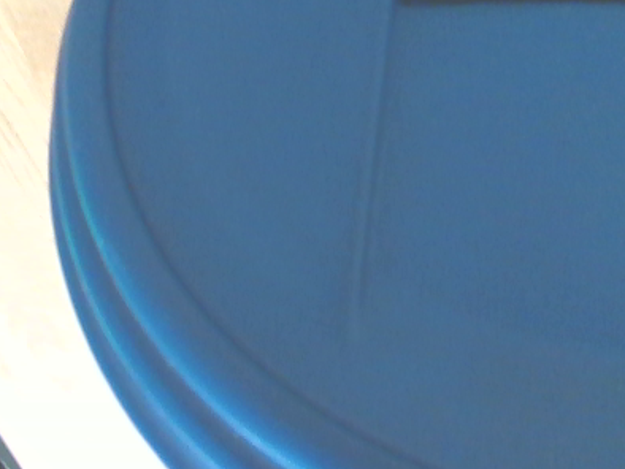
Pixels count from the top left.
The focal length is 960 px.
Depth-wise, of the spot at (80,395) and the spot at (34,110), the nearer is the spot at (34,110).
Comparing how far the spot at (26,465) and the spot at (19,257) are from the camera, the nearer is the spot at (19,257).
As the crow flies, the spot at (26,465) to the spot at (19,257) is one hundred twenty-four millimetres.
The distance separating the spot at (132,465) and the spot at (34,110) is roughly one hundred ninety millimetres.
